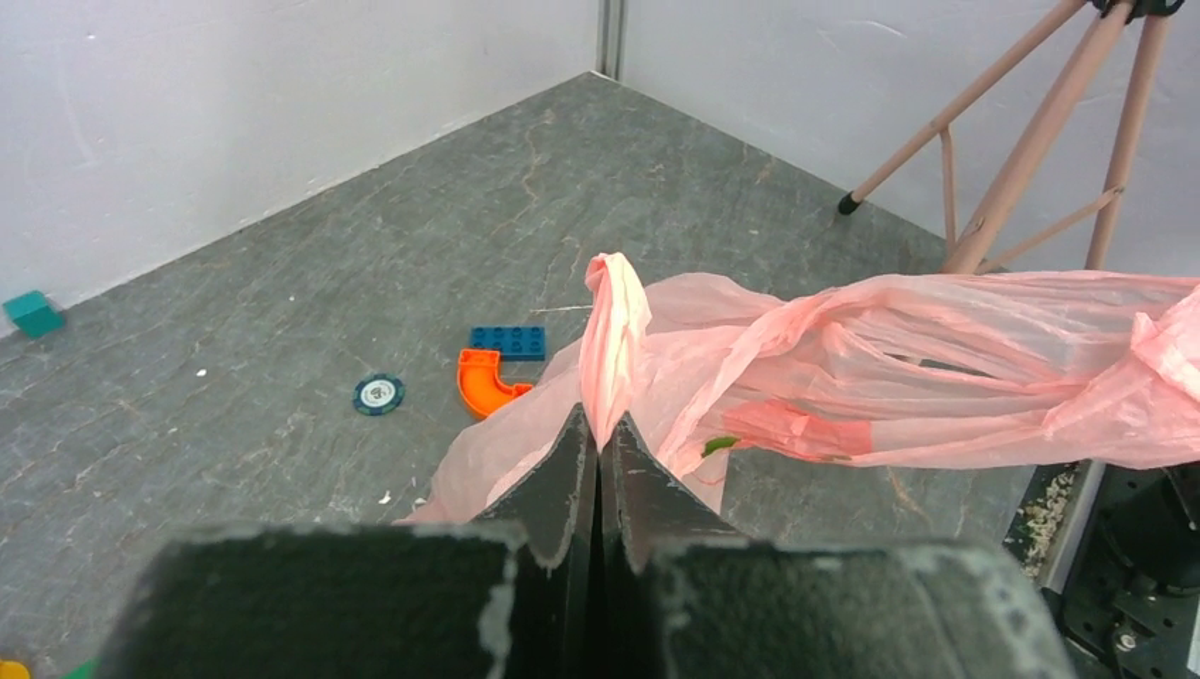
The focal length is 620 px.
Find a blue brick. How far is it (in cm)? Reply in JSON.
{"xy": [518, 340], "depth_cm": 52.6}
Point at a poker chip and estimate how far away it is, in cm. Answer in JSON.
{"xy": [381, 389], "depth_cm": 49.3}
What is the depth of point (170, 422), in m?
0.47
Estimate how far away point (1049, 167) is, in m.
0.61
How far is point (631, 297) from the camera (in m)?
0.13
